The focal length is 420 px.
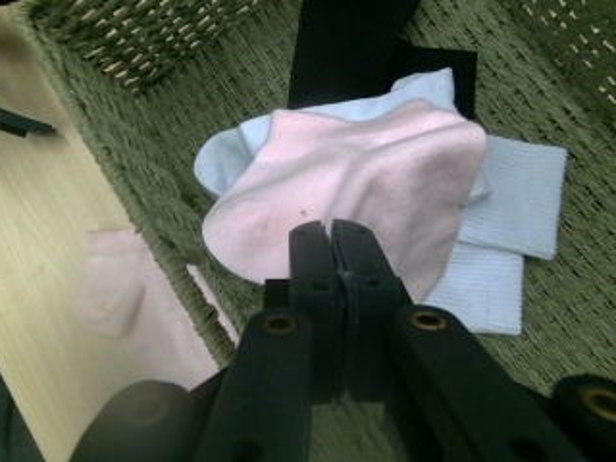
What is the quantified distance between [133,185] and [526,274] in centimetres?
23.3

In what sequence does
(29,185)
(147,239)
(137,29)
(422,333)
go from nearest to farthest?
1. (422,333)
2. (147,239)
3. (137,29)
4. (29,185)

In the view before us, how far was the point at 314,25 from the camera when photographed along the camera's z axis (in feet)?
0.936

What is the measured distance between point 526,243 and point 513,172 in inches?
1.74

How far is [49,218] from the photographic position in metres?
0.311

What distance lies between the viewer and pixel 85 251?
30.5 cm

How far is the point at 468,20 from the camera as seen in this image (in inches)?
11.07

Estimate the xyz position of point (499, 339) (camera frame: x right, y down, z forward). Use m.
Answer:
(0.118, 0.067, 0.263)

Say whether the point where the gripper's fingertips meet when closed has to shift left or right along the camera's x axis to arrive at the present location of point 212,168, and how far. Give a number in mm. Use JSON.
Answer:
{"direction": "left", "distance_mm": 64}

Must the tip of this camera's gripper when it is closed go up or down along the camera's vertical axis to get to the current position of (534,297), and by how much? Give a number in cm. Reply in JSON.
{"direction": "down", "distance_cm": 3.4}

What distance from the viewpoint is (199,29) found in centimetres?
27.9

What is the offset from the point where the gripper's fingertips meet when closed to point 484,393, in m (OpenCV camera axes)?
(0.019, 0.015, -0.057)

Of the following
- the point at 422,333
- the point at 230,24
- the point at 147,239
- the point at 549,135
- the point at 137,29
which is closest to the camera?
the point at 422,333

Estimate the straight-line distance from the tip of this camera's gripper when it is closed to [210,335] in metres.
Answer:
0.082

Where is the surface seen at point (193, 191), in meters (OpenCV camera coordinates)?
(-0.080, -0.028, 0.289)

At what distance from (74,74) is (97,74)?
0.042 meters

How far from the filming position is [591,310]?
0.850 ft

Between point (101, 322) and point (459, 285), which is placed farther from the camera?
point (101, 322)

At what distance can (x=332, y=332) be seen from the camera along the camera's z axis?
80 mm

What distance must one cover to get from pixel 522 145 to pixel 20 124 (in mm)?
339

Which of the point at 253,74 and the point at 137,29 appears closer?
the point at 137,29

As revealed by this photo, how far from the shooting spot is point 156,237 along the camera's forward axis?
0.579 ft

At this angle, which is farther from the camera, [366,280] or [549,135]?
[549,135]

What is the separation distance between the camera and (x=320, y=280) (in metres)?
0.084

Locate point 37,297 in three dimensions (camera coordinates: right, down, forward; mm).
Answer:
(-205, 50, 306)

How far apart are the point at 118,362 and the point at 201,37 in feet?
0.782

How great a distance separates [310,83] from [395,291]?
229 millimetres
